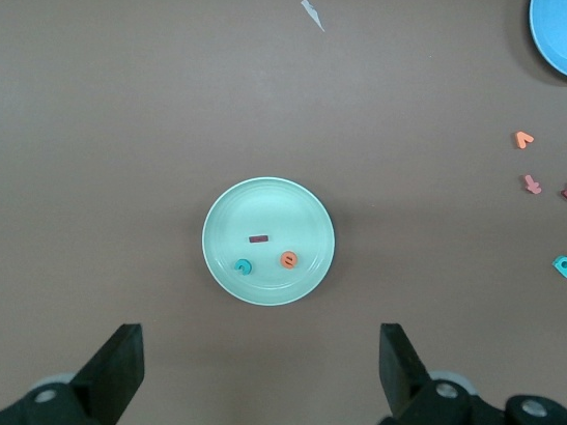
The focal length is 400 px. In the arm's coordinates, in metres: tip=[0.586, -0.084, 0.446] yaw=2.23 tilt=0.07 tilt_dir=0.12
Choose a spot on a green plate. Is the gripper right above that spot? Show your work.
Green plate: at (275, 207)
Spot straight below the gripper: (292, 177)
Gap right in the picture ≈ -0.026 m
Gap up in the picture ≈ -0.045 m
Picture right, in the arm's axes = (cos(yaw), sin(yaw)) = (cos(2.23), sin(2.23)) = (-0.612, 0.790)
Picture up, in the arm's axes = (-sin(yaw), cos(yaw)) = (-0.790, -0.612)
Move = gap right * picture right + gap up * picture up = -0.026 * (-0.612, 0.790) + (-0.045) * (-0.790, -0.612) = (0.051, 0.007) m
New position = tip + move = (0.586, -0.084) + (0.051, 0.007) = (0.637, -0.077) m
Length of the move = sqrt(0.051^2 + 0.007^2) = 0.051 m
Lined up (within 0.02 m)? 0.051 >= 0.02, so no
